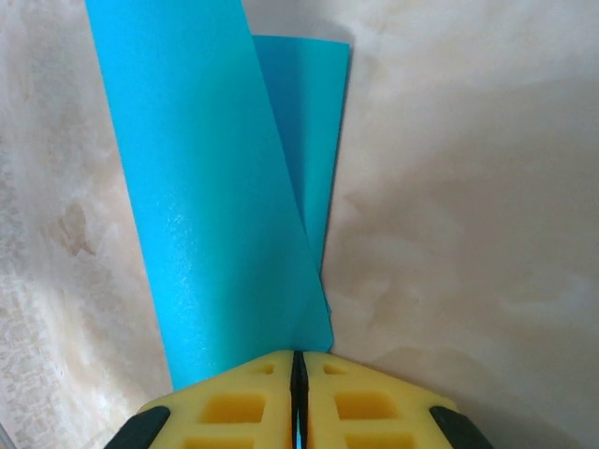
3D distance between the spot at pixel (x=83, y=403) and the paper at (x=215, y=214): 9 inches
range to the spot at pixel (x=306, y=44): 3 inches
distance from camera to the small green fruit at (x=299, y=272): not visible
